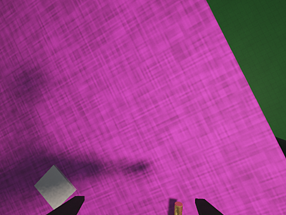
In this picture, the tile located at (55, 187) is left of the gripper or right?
Relative to the end effector, the tile located at (55, 187) falls on the left.
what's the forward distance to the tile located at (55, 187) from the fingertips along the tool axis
Only counting the approach direction, the tile located at (55, 187) is forward of the fingertip plane by 12.7 centimetres.
